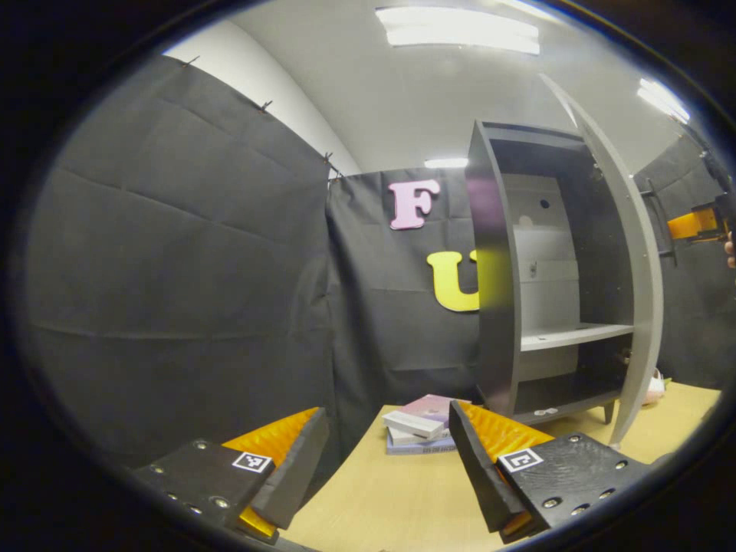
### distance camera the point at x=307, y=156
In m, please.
The camera is 1.109 m from the point at x=307, y=156.

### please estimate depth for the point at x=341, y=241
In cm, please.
About 115.0 cm from the camera.

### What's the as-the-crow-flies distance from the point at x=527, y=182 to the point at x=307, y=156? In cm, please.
That's roughly 103.6 cm.

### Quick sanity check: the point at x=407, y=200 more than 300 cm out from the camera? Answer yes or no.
No.

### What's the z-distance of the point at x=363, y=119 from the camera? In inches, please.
I'd estimate 78.1 in.

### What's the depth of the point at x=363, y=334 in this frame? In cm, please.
Estimated at 102.3 cm.

